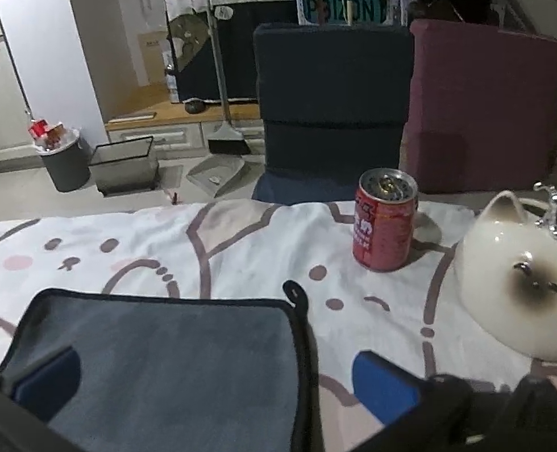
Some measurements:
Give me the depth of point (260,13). ~1.70 m
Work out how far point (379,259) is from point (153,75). ~2.33 m
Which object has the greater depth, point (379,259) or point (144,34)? point (144,34)
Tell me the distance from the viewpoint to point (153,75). ~2.37 m
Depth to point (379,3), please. ~1.62 m
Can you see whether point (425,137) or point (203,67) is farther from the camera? point (203,67)
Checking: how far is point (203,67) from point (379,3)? ~0.88 m
